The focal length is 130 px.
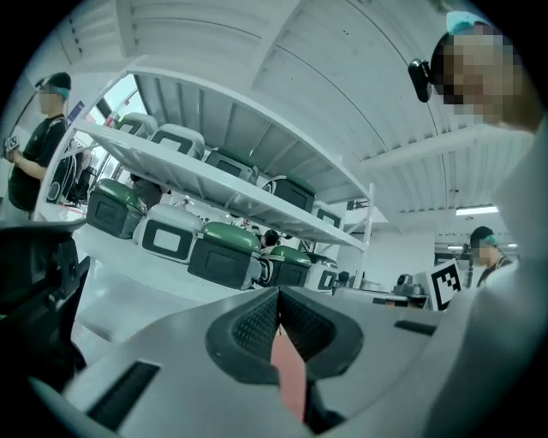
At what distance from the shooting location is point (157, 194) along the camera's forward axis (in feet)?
3.30

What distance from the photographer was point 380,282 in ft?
9.76

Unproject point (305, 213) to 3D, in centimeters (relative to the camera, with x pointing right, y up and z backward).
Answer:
(13.7, 3.2, -59.0)

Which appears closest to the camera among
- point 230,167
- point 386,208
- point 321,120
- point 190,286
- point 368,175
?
point 190,286

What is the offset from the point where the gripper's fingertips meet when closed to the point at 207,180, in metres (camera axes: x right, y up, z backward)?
(-0.253, 0.199, -0.315)

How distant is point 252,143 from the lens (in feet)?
2.62

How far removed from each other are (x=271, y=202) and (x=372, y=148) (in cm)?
191.8

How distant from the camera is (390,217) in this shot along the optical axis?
252.8cm

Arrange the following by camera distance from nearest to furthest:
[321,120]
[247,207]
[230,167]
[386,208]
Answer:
1. [230,167]
2. [247,207]
3. [321,120]
4. [386,208]

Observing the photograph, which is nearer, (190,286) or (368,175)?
(190,286)

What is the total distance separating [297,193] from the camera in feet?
2.31

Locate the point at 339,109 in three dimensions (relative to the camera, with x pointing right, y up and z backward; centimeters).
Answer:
(75.0, 130.1, -115.2)

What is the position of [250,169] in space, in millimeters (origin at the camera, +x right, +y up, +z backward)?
(-133, 269, -653)

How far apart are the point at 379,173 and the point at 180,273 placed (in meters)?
2.74

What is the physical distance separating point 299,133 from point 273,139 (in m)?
0.18

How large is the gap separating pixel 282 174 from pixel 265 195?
0.64 m

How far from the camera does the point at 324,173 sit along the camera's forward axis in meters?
0.86

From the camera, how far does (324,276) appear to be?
2.720ft

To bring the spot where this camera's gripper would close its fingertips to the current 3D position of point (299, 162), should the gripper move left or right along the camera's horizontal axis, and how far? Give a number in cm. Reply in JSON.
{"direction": "right", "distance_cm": 15.7}

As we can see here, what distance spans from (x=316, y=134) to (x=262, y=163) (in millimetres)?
1007

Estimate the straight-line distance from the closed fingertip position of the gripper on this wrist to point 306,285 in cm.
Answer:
81.3

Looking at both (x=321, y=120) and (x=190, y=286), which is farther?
(x=321, y=120)

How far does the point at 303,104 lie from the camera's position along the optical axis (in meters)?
1.25

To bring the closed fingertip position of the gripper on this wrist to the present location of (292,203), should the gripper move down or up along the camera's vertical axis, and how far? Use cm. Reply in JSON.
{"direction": "up", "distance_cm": 14.6}

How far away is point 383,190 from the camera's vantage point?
2122mm

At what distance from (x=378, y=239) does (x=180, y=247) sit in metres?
4.89

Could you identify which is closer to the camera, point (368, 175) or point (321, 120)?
point (321, 120)
